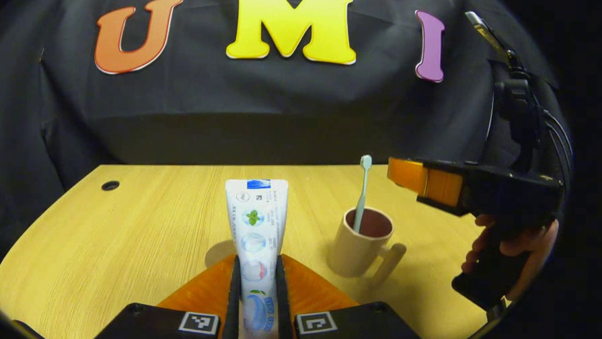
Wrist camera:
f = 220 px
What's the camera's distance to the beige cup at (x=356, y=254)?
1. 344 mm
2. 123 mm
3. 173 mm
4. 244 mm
4.
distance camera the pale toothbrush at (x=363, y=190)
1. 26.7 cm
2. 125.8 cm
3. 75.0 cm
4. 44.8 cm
1.
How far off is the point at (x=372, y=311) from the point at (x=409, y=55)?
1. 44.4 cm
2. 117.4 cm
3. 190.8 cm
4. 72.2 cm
4.
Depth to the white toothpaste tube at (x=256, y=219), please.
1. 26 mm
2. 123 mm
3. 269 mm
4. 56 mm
2.
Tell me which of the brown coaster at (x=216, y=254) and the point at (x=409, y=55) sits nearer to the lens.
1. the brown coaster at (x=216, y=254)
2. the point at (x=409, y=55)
1.
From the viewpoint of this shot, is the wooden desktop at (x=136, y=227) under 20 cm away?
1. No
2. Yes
1.
